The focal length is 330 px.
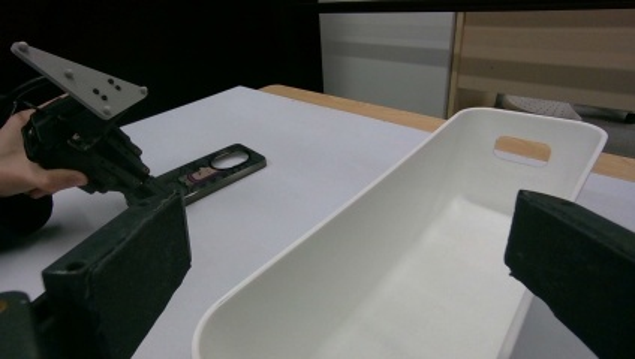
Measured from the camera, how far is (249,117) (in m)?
0.590

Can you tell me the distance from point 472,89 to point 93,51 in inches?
56.17

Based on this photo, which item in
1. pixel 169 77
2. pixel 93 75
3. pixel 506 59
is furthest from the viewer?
pixel 506 59

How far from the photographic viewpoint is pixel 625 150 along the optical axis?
140.7 centimetres

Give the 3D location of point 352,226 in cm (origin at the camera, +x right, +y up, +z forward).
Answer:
(2.1, -2.8, 19.3)

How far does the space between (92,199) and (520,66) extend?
145.6 cm

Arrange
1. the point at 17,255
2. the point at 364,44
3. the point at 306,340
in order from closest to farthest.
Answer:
1. the point at 306,340
2. the point at 17,255
3. the point at 364,44

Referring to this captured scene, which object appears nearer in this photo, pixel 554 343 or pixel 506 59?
pixel 554 343

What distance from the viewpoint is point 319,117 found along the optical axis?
55.2 cm

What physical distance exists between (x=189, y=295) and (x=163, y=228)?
0.213 meters

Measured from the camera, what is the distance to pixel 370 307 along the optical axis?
0.748ft

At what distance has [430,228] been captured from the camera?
0.938 feet

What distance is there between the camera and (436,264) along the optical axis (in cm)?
25.7

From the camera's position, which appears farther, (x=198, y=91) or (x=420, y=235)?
(x=198, y=91)

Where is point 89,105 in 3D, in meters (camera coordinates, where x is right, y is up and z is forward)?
(-0.170, 0.055, 0.241)

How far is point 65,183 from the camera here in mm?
279

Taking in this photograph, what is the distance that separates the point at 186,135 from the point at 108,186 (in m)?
0.262

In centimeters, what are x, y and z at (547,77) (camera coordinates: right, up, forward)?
(87.0, 38.6, 121.9)

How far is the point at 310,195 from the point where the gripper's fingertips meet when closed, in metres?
0.247

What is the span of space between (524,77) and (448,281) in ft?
4.408

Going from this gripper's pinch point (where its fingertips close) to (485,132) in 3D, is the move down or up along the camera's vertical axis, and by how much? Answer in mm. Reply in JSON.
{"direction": "up", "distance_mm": 47}

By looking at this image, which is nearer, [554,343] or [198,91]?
[554,343]

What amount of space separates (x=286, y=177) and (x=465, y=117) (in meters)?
0.210

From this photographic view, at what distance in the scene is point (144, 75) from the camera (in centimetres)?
106.9

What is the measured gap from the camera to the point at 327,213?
330 millimetres

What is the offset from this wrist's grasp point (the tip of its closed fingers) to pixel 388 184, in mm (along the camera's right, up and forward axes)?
(37, 3, 98)

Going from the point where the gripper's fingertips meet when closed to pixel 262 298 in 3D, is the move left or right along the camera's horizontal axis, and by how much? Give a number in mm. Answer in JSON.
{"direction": "left", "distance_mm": 34}
